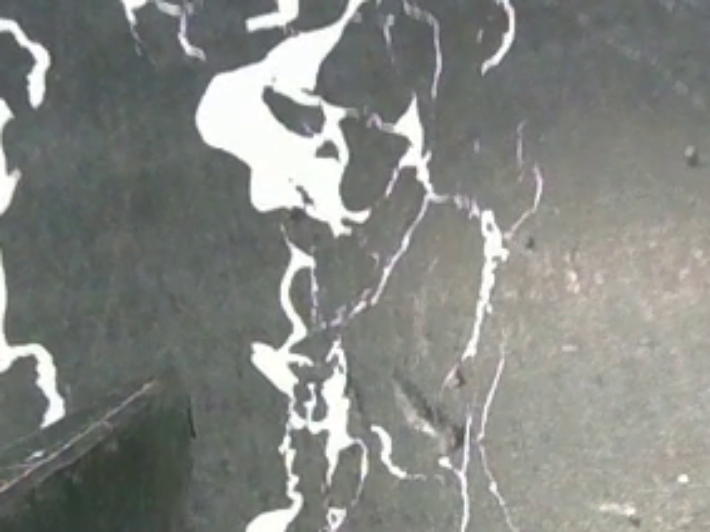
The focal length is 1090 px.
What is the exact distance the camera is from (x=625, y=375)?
0.175 m

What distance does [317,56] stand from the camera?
0.208 metres

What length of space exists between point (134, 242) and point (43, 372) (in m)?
0.026

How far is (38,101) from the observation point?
20.7cm

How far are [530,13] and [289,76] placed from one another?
48 mm

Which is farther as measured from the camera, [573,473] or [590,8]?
[590,8]

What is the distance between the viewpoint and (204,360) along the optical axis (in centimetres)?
18.2

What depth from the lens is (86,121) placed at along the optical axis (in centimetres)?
20.5

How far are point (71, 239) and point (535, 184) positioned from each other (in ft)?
0.264

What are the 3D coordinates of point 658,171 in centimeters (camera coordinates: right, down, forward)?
(5.5, -1.7, 19.1)

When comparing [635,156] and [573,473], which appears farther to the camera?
[635,156]

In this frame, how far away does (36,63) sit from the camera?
0.211 meters

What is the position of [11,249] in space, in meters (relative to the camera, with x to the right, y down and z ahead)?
(-0.057, -0.003, 0.194)

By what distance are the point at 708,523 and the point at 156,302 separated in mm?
97

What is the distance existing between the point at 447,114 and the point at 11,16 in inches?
3.34

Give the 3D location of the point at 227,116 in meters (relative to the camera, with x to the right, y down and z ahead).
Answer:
(-0.022, -0.027, 0.203)

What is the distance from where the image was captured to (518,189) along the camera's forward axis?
19.2cm

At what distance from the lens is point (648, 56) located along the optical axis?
202 mm

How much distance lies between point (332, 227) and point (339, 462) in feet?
0.138

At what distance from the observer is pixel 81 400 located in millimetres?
181
